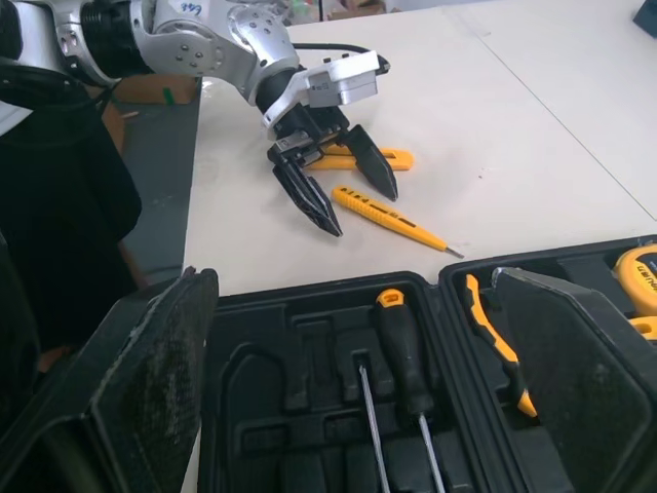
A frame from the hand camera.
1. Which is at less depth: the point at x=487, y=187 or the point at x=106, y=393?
Going with the point at x=106, y=393.
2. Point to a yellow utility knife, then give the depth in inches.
x=398, y=159, 15.1 inches
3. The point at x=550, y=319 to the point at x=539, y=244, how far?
Around 10.9 inches.
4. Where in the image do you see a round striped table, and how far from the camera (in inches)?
The camera can't see the round striped table from here.
